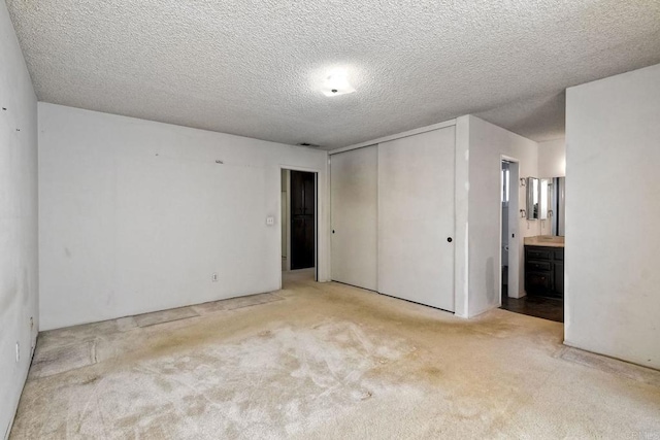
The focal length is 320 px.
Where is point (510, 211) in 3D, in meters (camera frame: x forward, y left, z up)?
(5.09, -2.84, 0.13)

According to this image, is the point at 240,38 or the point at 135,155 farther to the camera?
the point at 135,155

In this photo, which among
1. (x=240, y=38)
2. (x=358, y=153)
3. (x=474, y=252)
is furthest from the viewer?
(x=358, y=153)

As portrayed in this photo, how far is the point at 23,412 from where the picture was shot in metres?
2.05

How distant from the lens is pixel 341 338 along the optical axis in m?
3.29

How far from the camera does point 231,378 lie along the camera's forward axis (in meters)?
2.50

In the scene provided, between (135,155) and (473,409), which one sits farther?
(135,155)

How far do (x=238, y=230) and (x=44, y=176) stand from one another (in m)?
2.31

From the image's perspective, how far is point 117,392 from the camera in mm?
2312

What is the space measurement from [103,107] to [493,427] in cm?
464

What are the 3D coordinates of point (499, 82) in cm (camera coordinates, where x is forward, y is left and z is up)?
(296, -155, 125)

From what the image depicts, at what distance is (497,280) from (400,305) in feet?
4.53

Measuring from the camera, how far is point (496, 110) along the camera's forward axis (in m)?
3.77

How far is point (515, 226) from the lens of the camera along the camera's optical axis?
504 cm

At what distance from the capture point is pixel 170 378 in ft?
8.20

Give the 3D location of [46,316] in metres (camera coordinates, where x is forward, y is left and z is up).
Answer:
(3.49, 3.04, -1.04)

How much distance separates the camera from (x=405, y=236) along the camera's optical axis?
4730 millimetres

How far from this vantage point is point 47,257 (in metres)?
3.50

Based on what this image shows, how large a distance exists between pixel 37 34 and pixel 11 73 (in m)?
0.33

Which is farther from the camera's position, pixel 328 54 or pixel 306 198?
pixel 306 198

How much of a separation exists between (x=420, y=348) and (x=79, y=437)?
2.56 meters

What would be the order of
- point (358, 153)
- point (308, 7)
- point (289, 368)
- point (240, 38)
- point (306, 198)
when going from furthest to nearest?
point (306, 198)
point (358, 153)
point (289, 368)
point (240, 38)
point (308, 7)

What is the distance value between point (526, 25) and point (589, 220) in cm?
191
